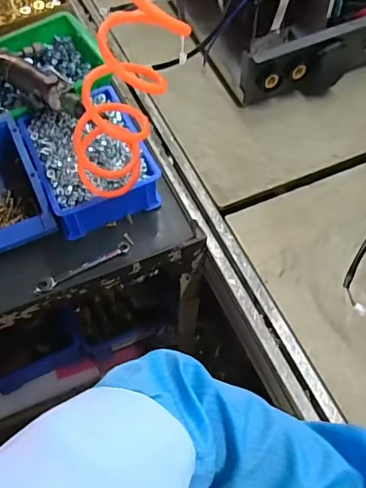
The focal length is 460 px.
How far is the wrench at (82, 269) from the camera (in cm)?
61.7
